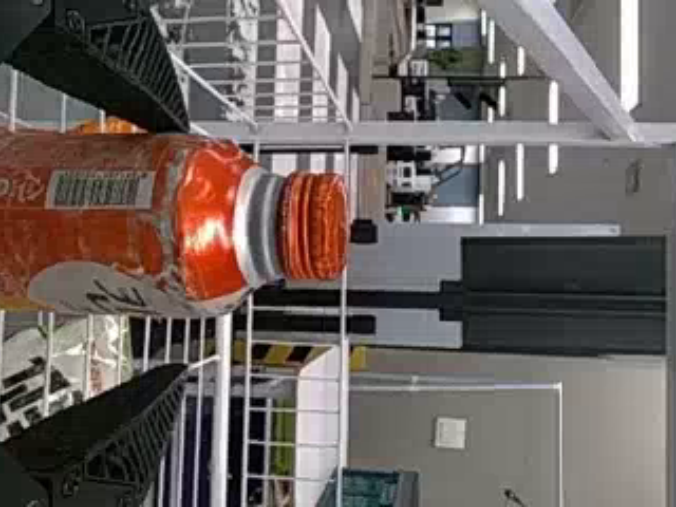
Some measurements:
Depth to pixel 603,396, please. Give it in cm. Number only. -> 176.0
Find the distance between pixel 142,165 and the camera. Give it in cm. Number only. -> 13.9
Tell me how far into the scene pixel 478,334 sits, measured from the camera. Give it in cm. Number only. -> 127.4
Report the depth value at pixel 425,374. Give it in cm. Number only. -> 194.8
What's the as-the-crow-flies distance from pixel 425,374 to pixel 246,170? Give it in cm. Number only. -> 192.4
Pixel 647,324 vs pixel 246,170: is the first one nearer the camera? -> no
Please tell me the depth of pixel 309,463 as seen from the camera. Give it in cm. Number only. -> 108.3
